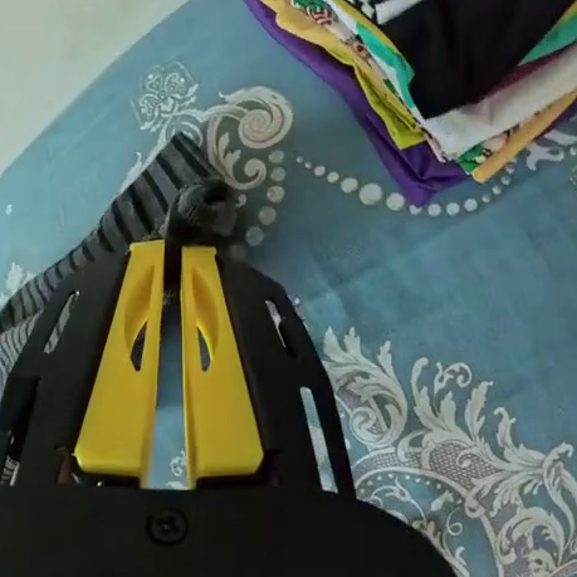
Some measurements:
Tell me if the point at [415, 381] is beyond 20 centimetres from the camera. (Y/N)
Y

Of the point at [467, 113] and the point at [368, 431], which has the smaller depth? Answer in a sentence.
Depth-wise, of the point at [467, 113] and the point at [368, 431], the nearer is the point at [467, 113].

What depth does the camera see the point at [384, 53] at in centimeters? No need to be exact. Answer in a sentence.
The point at [384, 53] appears at a camera distance of 21 centimetres.

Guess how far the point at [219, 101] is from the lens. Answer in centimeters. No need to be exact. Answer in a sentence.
Seen from the camera, the point at [219, 101] lies at a depth of 41 centimetres.

